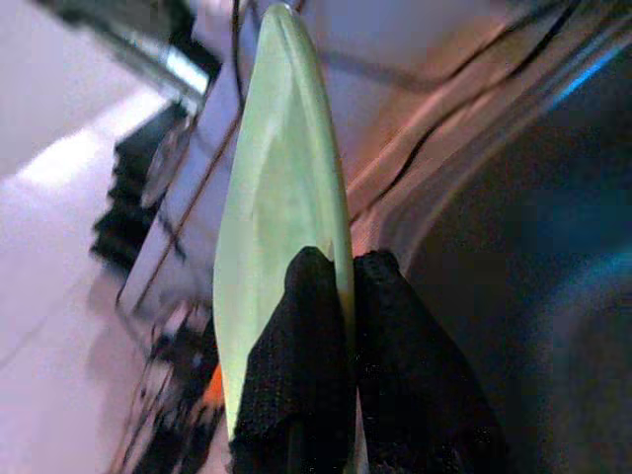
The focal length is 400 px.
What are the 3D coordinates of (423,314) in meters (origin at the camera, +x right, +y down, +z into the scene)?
(0.020, 0.015, 0.072)

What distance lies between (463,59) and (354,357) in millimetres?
359

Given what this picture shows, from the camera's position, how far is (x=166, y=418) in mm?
557

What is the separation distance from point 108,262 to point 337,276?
0.83 meters

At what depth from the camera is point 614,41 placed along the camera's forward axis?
265 mm

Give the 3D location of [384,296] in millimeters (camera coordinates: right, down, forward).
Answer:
(13, 12, 74)

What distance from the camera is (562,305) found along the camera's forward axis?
339mm

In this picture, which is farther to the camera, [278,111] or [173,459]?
[173,459]

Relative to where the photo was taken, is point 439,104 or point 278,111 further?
point 439,104

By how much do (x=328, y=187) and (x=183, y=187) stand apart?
497mm

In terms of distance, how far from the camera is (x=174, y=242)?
0.64m

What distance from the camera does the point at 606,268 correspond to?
331mm

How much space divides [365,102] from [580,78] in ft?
0.62

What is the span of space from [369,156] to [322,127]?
37.3 cm

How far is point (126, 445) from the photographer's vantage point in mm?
707

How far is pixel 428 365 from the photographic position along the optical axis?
63 millimetres

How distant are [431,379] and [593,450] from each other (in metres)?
0.32

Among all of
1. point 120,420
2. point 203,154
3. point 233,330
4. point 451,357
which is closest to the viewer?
point 451,357

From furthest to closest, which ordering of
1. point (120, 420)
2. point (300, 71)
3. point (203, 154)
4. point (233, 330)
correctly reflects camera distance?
point (120, 420), point (203, 154), point (233, 330), point (300, 71)

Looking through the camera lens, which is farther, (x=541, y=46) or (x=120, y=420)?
(x=120, y=420)

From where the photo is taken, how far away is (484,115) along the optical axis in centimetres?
35.8

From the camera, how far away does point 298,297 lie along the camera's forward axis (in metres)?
0.07

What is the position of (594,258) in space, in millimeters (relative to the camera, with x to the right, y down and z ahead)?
(239, 22, 331)
